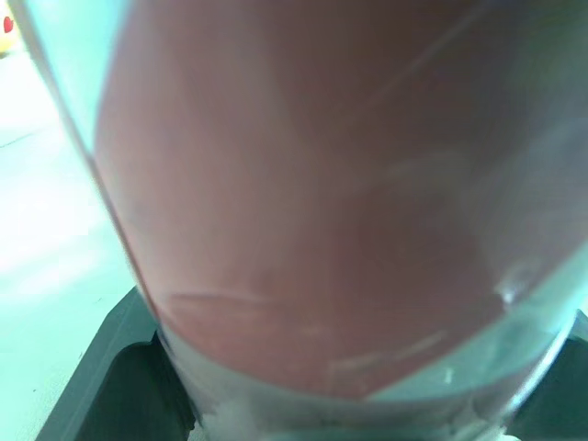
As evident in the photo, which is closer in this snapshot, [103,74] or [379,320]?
[379,320]

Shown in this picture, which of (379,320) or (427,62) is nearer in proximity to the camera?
(379,320)

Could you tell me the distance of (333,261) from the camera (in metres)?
0.068

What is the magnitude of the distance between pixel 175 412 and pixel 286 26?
0.077 meters

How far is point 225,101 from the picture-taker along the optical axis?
0.240ft

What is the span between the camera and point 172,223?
7.9 cm

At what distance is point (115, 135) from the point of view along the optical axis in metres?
0.086

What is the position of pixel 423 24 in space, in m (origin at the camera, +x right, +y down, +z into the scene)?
(0.032, -0.049, 0.089)

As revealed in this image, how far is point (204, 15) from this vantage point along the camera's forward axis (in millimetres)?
70

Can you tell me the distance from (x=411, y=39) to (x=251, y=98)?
0.039 meters

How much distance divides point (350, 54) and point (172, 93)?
38 millimetres

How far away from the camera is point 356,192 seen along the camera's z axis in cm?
7.2

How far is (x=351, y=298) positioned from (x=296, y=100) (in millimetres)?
39

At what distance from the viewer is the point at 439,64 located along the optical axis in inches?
3.73

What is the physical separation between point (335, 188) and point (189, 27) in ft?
0.142

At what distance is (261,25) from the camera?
0.067m

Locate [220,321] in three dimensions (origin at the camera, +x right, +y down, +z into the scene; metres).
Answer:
(-0.013, 0.017, 0.062)

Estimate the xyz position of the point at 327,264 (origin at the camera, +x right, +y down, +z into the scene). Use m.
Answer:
(0.006, 0.008, 0.068)

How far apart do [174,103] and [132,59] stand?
0.057ft

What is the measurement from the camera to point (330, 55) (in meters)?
0.069
